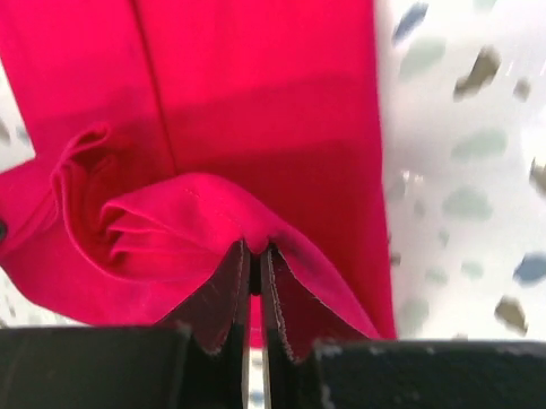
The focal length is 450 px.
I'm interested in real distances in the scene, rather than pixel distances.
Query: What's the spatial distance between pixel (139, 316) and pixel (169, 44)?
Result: Measured point to point, pixel (139, 316) and pixel (169, 44) are 138 mm apart.
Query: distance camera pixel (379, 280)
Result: The camera is separated from pixel (379, 280) by 216 mm.
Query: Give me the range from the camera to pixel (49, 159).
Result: From where the picture was taken, pixel (49, 159) is about 208 mm away.
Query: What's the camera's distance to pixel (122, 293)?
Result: Along the camera's viewing axis, pixel (122, 293) is 227 mm out.
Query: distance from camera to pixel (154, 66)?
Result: The camera is separated from pixel (154, 66) by 221 mm.
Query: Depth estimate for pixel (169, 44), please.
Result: The camera sees pixel (169, 44) at a depth of 213 mm.
